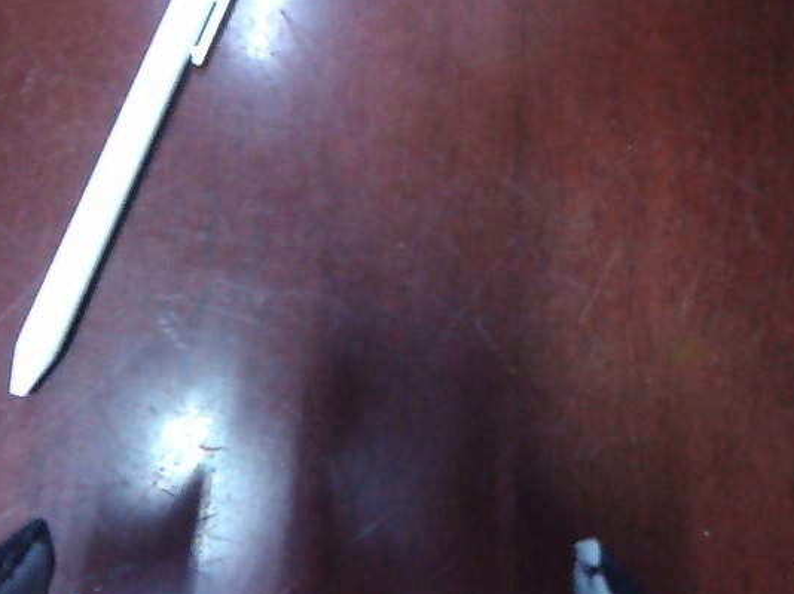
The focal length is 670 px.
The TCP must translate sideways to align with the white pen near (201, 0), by 1.7 in to the left.
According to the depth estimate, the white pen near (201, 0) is 7.8 in from the camera.
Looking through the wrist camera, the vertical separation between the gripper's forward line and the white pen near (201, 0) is 2.2 in up.
